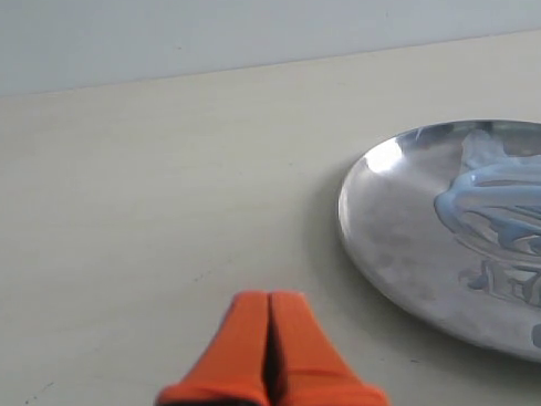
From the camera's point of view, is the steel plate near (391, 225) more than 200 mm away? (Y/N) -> Y
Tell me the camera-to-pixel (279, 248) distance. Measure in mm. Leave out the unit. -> 388
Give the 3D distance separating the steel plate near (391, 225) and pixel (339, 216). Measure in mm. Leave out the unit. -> 38
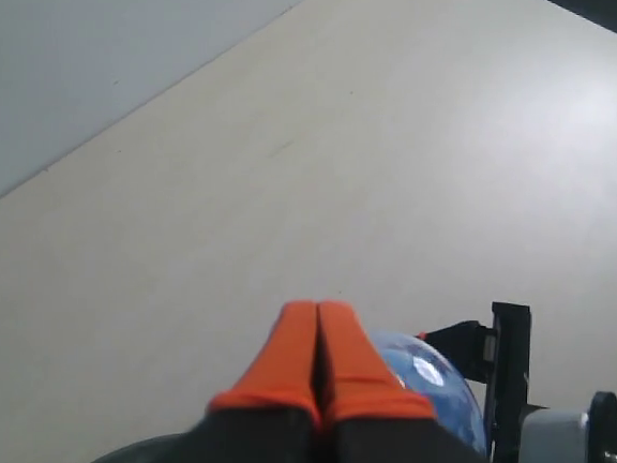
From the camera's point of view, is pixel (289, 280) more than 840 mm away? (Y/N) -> N
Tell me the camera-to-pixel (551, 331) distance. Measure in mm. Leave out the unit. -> 438
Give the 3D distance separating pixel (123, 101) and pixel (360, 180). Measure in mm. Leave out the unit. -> 235
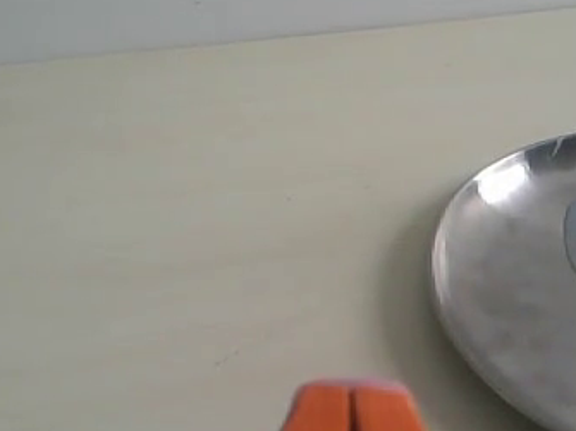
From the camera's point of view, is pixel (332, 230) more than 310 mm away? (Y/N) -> Y
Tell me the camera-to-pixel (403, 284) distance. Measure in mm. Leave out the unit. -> 403
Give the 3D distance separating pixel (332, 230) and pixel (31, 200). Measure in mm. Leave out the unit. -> 175
